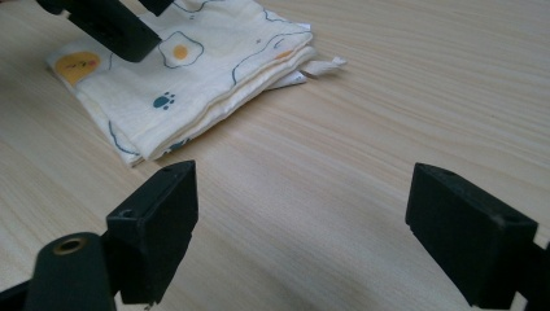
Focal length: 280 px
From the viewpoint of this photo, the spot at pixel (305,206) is 14.8 cm away.
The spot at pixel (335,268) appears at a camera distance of 13.0 cm.
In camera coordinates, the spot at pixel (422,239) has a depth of 8.9 cm.
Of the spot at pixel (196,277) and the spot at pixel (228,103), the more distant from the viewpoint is the spot at pixel (228,103).
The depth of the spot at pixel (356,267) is 13.0 cm.
